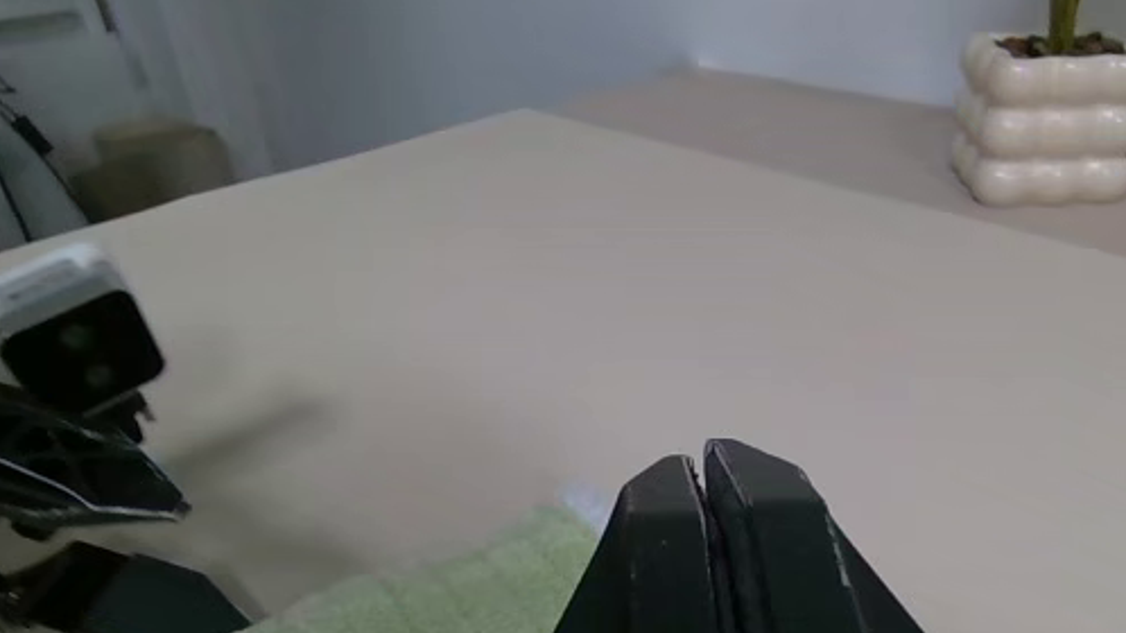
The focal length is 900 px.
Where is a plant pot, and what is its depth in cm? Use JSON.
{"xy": [1050, 125], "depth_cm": 48.1}
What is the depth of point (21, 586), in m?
0.265
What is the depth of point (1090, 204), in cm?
49.8
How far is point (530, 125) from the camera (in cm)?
72.0
